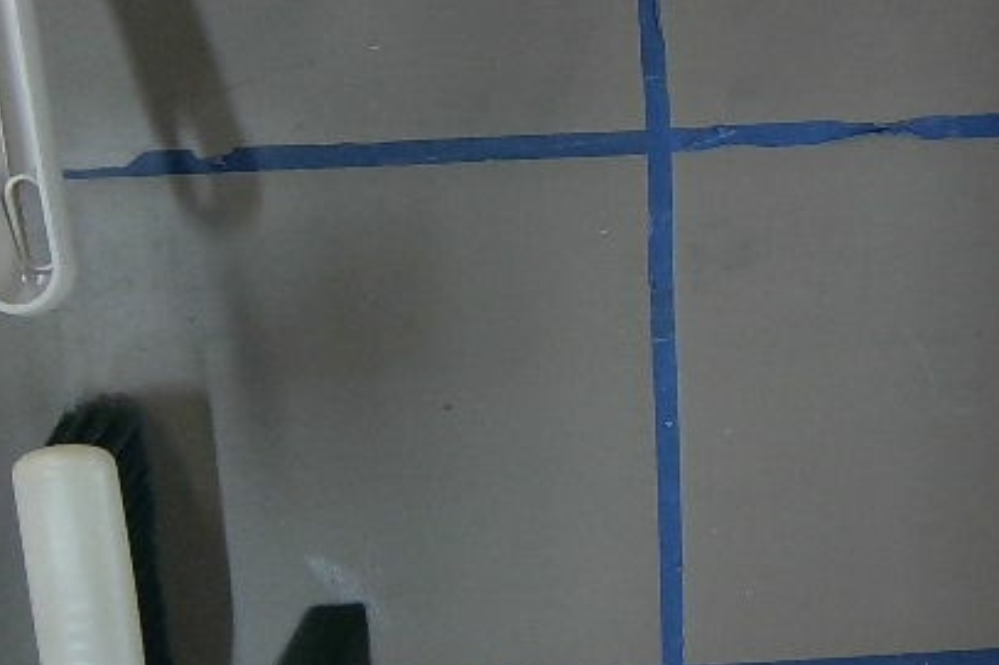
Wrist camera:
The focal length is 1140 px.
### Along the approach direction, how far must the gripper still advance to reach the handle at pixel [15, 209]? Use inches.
9.5 in

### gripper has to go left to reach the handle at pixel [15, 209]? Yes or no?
yes

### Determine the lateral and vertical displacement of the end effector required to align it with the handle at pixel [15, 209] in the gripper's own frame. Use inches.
8.8 in to the left, 1.2 in up

